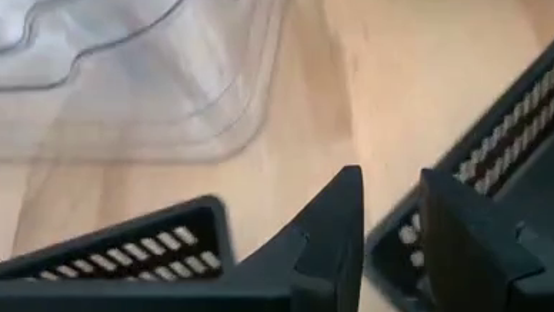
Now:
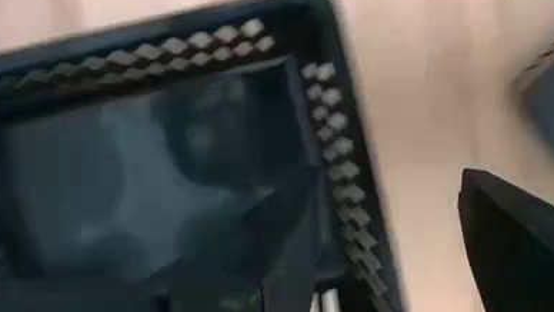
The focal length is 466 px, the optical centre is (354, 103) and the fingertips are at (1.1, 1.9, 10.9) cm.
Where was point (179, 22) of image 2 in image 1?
[128, 225]
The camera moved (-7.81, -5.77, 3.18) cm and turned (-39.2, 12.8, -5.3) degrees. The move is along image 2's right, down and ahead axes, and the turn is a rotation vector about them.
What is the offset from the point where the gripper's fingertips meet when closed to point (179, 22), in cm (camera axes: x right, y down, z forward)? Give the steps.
In image 1: (128, 225)
Lens distortion: small
Without the rotation = (128, 225) rotated by (39.2, -12.8, 5.3) degrees = (-46, -153)
Disparity in x = -46 - 179 = -225 px
Pixels from centre = -46 - 354 = -400 px
Depth = (focal length * move right - pixels from centre * move ahead) / disparity = (466 * (-7.81) - (-400) * 3.18) / (-225) = (-3639.46 - (-1272)) / (-225) = -2367.46 / (-225) = 10.5 cm
Right of the camera = (x - centre x) * depth / focal length = (179 - 354) * 10.5 / 466 = -3.9 cm
Down from the camera = (y - centre y) * depth / focal length = (22 - 103) * 10.5 / 466 = -1.8 cm
Offset = (right, down, depth) - fingertips = (-3.9, -1.8, 10.5) - (1.1, 1.9, 10.9) = (-5.0, -3.7, -0.4) cm
Would closing now pinch that exact spot? no
